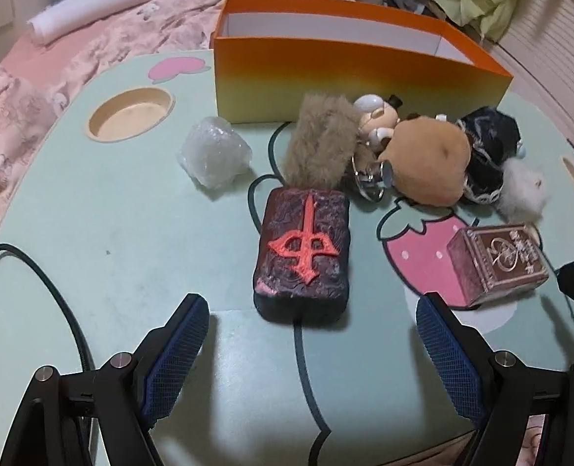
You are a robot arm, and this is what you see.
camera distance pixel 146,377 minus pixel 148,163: -4.2 inches.
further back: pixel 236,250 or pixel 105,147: Pixel 105,147.
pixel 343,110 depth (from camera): 5.9 inches.
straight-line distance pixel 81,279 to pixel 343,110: 6.4 inches.
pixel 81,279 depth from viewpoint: 5.0 inches.
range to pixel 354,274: 5.7 inches.
